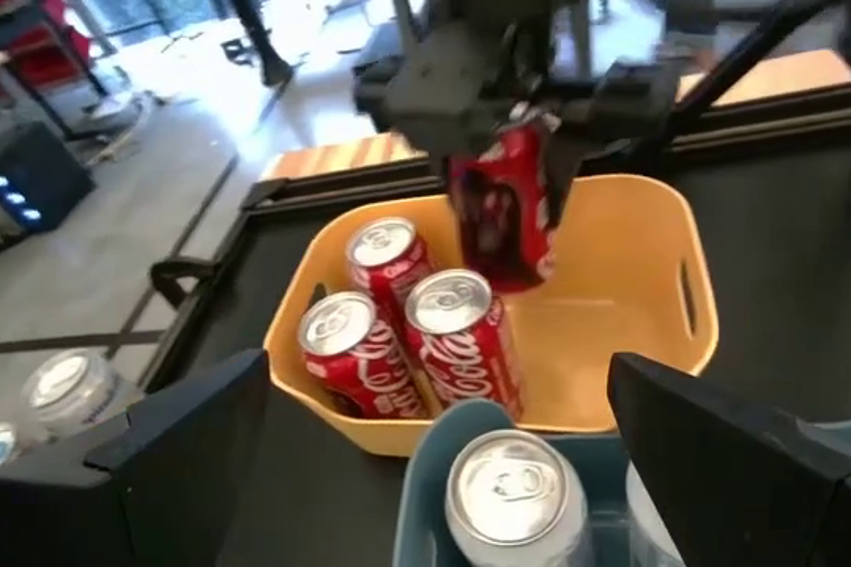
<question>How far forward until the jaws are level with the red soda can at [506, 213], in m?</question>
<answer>0.205 metres.</answer>
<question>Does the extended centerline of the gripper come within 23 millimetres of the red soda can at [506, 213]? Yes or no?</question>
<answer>No.</answer>
